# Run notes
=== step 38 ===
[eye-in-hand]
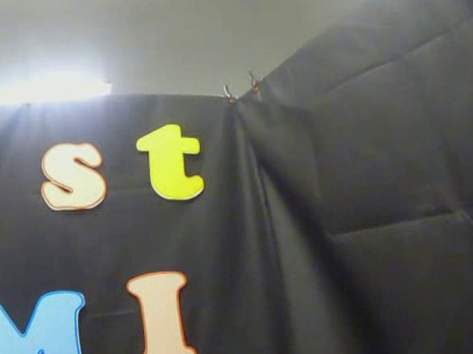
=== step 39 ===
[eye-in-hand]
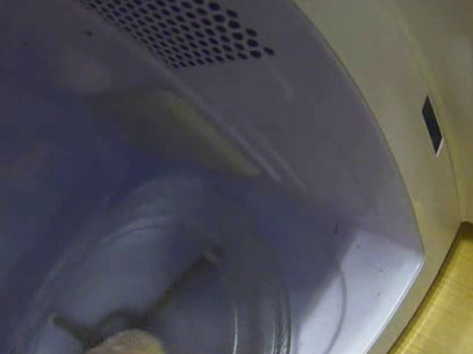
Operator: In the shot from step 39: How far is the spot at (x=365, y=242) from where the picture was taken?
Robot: Around 16.3 cm.
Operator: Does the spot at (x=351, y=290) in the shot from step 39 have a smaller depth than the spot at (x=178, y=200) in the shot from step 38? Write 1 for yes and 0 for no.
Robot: 1
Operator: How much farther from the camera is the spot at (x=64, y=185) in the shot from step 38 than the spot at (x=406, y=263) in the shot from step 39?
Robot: 88.3 cm.
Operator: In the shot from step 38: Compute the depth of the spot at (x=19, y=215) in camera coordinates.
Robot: Around 91.6 cm.
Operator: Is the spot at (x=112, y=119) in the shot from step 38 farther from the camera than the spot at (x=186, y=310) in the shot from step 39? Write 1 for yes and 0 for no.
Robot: 1
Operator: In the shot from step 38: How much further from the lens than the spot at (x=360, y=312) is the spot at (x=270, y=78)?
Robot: Around 51.8 cm.
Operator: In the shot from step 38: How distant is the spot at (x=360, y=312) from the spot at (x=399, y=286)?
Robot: Around 13.1 cm.
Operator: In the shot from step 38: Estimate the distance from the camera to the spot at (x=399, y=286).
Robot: Around 69.7 cm.
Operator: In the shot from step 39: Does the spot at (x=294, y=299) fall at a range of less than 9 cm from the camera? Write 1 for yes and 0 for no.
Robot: 0
